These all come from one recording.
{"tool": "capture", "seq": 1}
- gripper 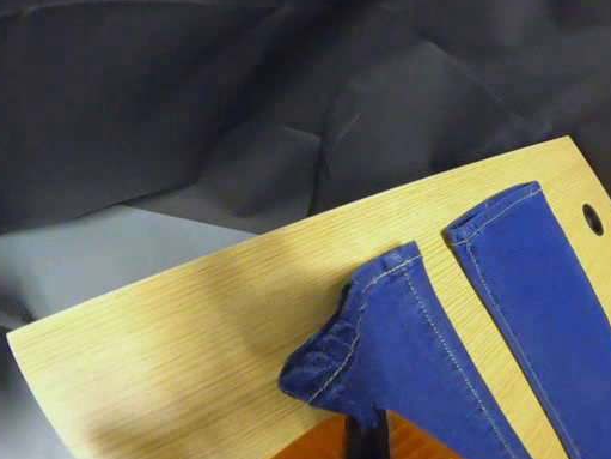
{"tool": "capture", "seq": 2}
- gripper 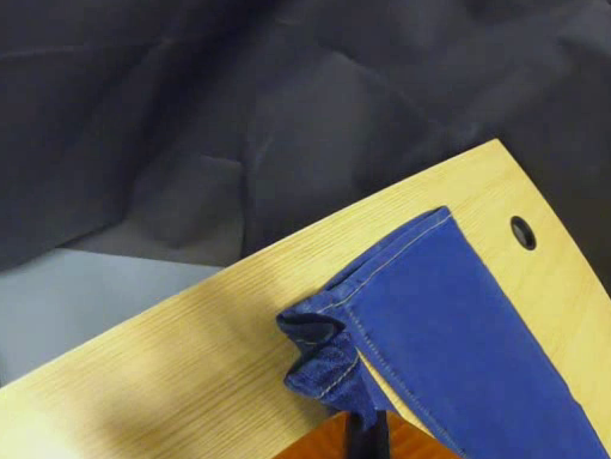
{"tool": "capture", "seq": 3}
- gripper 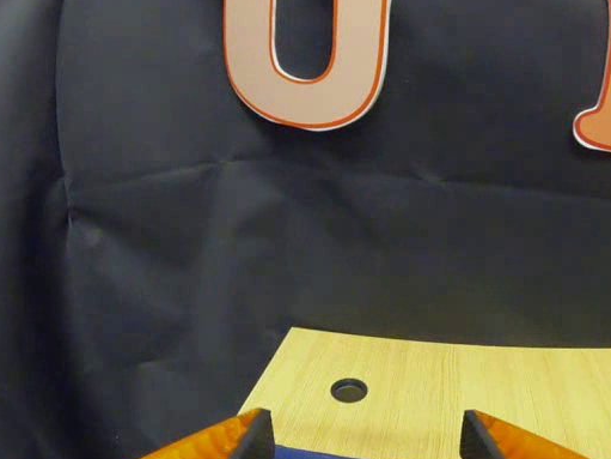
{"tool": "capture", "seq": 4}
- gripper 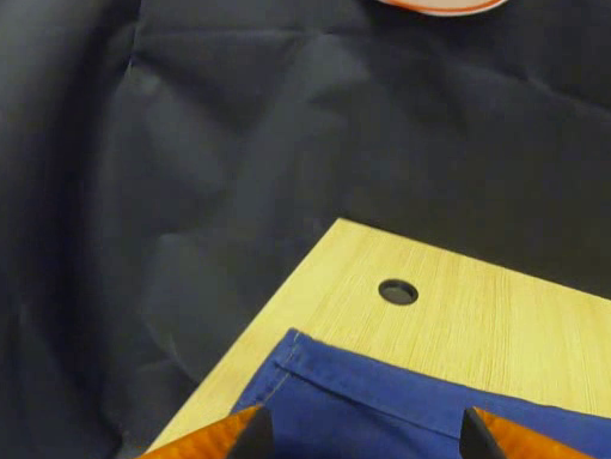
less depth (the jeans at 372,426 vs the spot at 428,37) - The jeans at 372,426.
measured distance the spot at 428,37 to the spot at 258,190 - 0.35 m.
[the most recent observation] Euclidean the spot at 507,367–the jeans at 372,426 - 0.18 m.
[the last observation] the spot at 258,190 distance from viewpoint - 0.58 m.
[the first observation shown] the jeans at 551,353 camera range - 0.30 m.
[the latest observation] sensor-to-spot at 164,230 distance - 0.62 m.
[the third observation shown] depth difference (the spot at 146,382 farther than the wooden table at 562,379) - 0.19 m.
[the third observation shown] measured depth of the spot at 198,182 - 0.52 m.
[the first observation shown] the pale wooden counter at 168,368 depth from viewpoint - 0.19 m.
